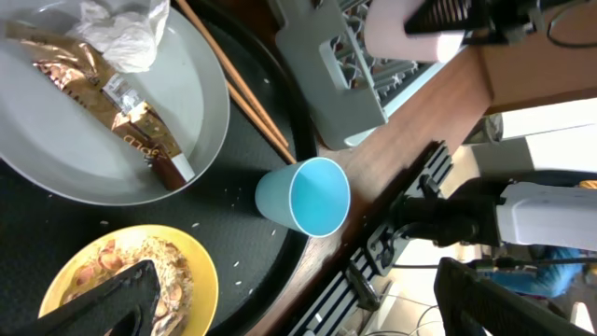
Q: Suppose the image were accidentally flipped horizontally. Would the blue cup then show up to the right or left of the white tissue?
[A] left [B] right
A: A
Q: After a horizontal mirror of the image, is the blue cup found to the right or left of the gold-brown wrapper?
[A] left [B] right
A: A
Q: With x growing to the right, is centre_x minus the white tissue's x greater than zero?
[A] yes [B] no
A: A
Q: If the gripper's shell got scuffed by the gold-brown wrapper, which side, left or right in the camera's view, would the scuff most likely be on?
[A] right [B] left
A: B
